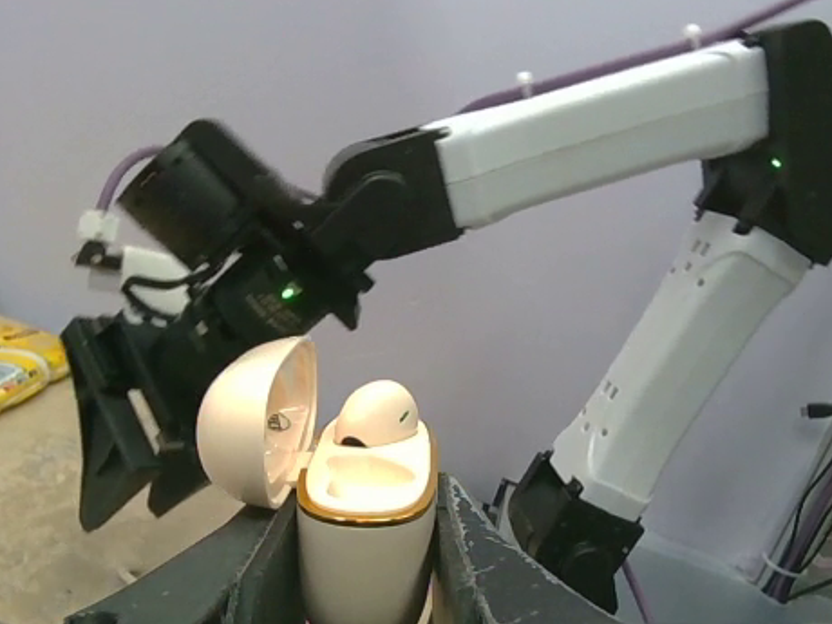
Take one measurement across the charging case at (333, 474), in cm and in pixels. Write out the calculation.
True size: about 5.1 cm
Edges: (249, 351), (423, 604)
Apparent size = sqrt((423 - 249)^2 + (604 - 351)^2) = 307 px
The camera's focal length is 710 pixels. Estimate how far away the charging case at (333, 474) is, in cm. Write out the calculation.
Depth = focal length * true size / apparent size = 710 * 5.1 / 307 = 11.8 cm
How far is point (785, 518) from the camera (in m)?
0.744
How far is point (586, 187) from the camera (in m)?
0.370
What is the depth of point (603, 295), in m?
0.733
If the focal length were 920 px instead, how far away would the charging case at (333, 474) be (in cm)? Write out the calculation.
Depth = focal length * true size / apparent size = 920 * 5.1 / 307 = 15.3 cm
